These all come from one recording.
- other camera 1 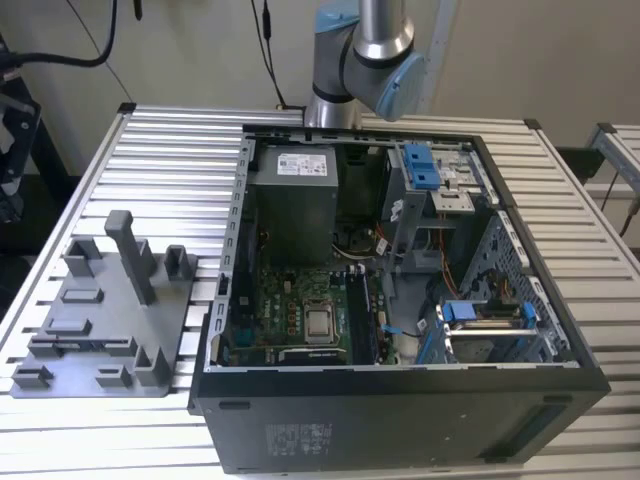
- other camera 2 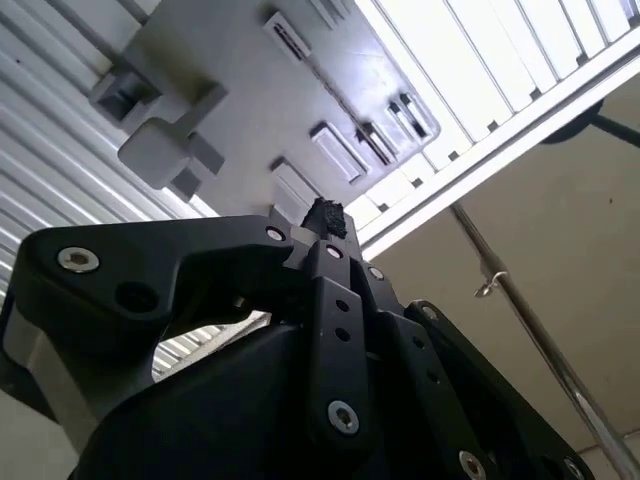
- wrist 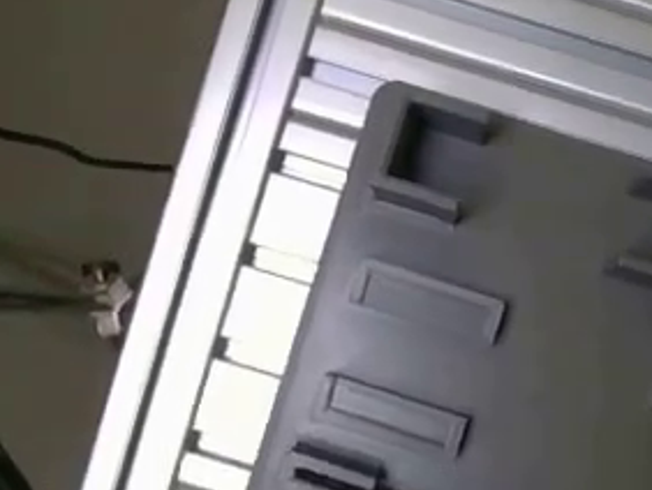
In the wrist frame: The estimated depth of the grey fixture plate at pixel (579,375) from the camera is 346 mm.
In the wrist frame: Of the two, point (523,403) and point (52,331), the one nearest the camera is point (523,403).
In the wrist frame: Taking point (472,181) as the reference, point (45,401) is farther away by 848 mm.
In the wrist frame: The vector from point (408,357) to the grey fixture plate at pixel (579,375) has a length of 67 mm.
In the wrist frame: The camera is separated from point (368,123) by 373 mm.
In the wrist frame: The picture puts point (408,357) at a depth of 355 mm.
